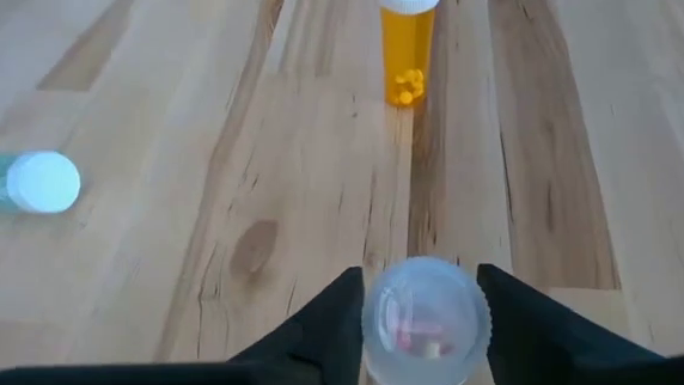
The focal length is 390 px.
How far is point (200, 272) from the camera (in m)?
0.160
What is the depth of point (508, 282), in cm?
9.2
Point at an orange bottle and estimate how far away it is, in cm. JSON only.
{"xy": [408, 50], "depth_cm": 17.3}
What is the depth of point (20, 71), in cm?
22.1
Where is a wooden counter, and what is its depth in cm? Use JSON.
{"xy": [212, 179], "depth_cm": 18.2}
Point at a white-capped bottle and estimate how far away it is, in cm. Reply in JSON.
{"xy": [37, 183], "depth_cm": 16.1}
